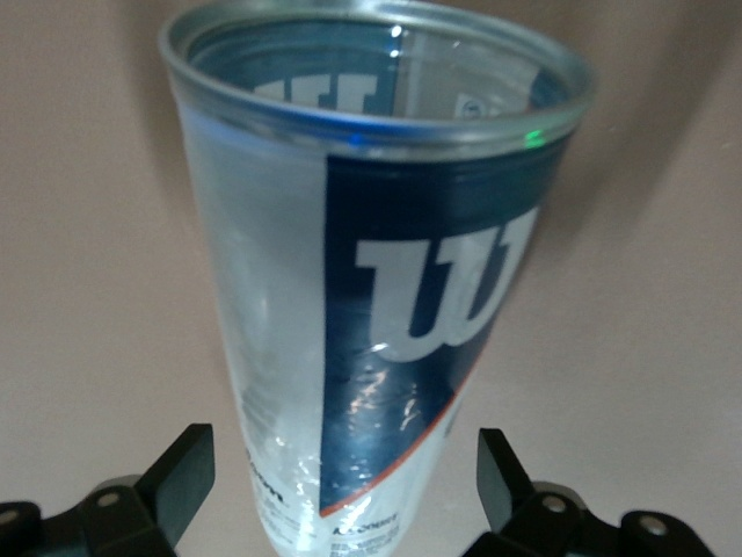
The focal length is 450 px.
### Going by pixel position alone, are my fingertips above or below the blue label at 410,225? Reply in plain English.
The fingertips appear below the blue label at 410,225 in the photo.

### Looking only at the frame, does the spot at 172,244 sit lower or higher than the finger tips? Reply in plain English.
The spot at 172,244 is higher in the frame.

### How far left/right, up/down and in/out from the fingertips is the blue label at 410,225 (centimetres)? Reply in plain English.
It's 1.7 centimetres right, 8.0 centimetres up and 7.7 centimetres back.

